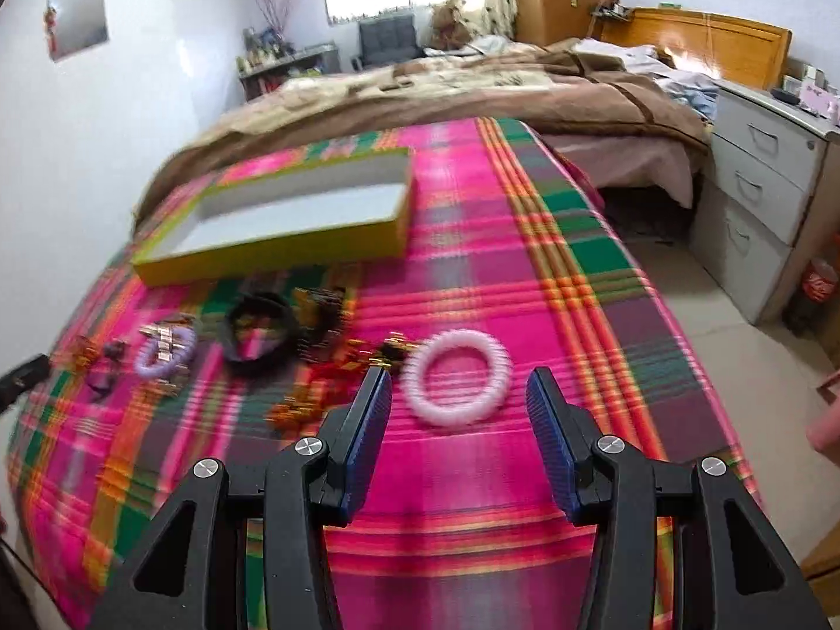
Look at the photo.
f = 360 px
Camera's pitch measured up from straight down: 45°
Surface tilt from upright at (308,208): 90°
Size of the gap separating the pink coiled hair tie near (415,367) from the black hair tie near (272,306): 6.7 centimeters
